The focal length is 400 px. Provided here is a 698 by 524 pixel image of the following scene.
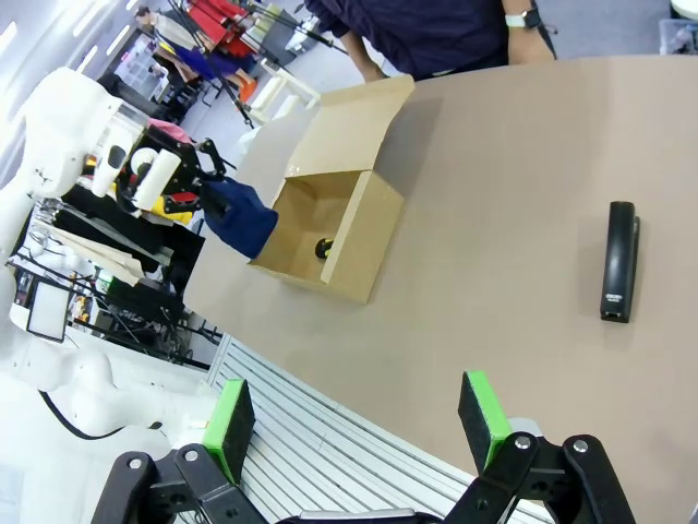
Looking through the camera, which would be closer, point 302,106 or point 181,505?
point 181,505

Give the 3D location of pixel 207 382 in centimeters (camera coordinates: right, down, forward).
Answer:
(-41.8, 33.1, 108.1)

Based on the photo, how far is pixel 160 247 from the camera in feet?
6.421

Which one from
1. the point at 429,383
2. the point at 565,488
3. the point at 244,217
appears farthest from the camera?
the point at 244,217

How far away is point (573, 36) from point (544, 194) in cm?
174.1

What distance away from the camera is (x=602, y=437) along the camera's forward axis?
30.7 centimetres

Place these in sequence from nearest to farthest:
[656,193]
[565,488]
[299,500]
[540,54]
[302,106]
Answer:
[565,488] → [656,193] → [540,54] → [299,500] → [302,106]

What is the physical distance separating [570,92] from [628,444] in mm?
462

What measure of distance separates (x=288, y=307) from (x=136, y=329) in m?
3.214

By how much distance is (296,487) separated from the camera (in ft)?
2.337

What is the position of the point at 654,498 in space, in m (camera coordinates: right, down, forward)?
(0.287, 0.215, 0.243)

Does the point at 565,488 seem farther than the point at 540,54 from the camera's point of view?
No

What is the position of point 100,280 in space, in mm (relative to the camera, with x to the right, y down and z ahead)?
(-2092, 84, 2867)

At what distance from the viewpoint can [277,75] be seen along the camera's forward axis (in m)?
2.644

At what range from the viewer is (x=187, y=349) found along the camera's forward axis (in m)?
3.141

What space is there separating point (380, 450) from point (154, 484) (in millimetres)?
604

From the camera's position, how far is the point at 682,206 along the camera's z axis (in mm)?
320

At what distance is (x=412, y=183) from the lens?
0.618 metres

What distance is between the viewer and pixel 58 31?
9.994 ft

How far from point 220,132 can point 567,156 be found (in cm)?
470.9

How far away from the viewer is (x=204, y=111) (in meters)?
5.658

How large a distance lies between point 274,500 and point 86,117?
78.6cm

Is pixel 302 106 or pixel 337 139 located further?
pixel 302 106
